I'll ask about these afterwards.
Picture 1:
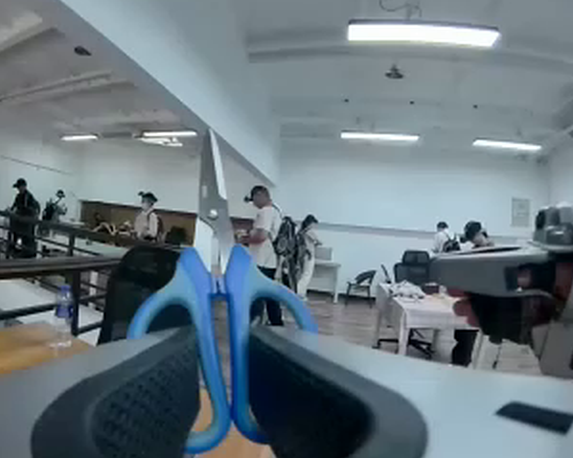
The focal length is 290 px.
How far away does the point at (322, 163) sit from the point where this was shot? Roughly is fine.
Approximately 5.9 meters.
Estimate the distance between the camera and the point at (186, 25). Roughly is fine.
Approximately 1.8 meters.
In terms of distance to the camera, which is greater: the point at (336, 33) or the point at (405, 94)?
The point at (405, 94).
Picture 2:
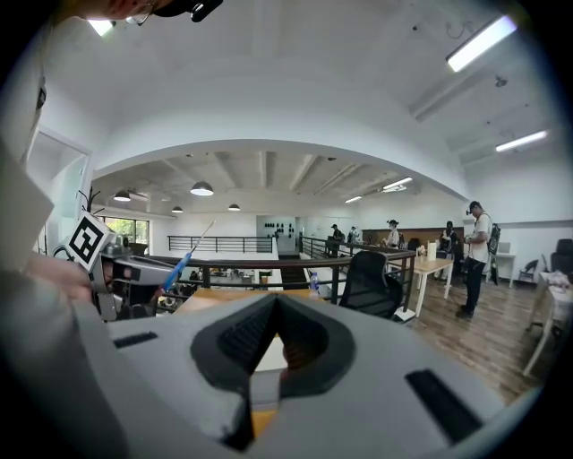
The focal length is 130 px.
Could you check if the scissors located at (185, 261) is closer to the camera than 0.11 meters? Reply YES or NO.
NO.
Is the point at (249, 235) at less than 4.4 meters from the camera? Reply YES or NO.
NO.
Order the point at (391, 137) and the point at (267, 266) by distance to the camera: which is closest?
The point at (267, 266).
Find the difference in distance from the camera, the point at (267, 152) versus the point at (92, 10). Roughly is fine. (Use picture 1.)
Approximately 3.9 meters.
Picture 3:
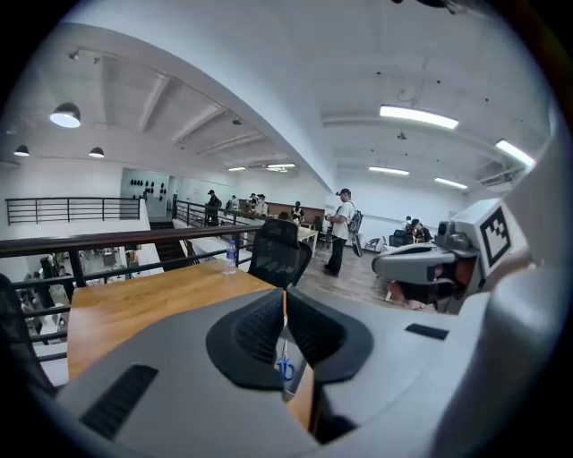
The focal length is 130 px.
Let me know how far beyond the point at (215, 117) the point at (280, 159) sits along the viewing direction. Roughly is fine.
Approximately 2.4 meters.
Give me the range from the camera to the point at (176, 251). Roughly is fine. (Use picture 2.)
Approximately 5.4 meters.
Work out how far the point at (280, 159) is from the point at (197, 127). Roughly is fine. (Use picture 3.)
Approximately 3.2 meters.
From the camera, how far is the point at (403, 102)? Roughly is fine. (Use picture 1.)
Approximately 4.6 meters.
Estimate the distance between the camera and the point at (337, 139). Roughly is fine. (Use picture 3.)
Approximately 3.4 meters.
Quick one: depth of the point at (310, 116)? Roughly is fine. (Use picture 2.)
Approximately 1.2 meters.
